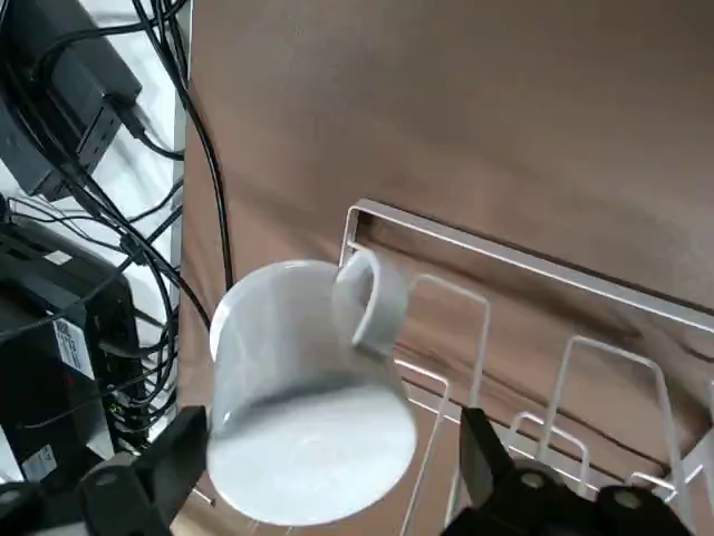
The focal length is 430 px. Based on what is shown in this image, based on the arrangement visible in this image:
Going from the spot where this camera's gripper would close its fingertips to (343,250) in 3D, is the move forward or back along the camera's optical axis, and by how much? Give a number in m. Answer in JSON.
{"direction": "forward", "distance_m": 0.131}

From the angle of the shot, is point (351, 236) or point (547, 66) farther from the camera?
point (351, 236)

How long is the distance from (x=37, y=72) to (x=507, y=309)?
356 millimetres

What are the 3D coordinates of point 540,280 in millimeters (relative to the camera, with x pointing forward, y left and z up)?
(243, -102, -4)

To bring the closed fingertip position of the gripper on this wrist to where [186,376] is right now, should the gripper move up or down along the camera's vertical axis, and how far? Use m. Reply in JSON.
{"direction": "down", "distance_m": 0.058}

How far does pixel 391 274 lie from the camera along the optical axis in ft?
0.490

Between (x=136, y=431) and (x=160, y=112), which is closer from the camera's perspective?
(x=160, y=112)

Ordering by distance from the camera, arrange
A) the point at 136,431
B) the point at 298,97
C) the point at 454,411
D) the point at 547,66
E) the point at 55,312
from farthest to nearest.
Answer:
the point at 136,431 → the point at 55,312 → the point at 454,411 → the point at 298,97 → the point at 547,66

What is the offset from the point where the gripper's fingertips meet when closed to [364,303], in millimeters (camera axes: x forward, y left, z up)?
(2, -10, 40)

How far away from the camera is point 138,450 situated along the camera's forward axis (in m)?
0.528

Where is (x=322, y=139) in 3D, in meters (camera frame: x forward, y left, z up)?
(0.264, 0.022, 0.082)

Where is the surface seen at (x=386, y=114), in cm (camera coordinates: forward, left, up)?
(24.0, -1.5, 8.9)

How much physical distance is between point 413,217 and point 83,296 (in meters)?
0.329

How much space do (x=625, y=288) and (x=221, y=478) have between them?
212mm

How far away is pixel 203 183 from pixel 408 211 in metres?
0.161

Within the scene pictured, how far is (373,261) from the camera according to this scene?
15.4 cm

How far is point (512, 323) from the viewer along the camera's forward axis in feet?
0.861

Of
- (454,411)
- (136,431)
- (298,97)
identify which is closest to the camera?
(298,97)

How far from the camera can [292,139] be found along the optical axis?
273 mm

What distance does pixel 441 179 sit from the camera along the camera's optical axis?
0.796ft

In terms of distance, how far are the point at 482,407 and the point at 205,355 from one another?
10.47 inches

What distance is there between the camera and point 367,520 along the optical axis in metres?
0.432

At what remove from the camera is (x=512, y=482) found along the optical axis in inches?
3.78

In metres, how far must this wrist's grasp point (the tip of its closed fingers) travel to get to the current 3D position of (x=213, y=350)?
0.055

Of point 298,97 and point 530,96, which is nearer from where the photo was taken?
point 530,96

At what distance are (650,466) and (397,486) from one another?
0.661 ft

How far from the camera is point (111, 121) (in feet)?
1.056
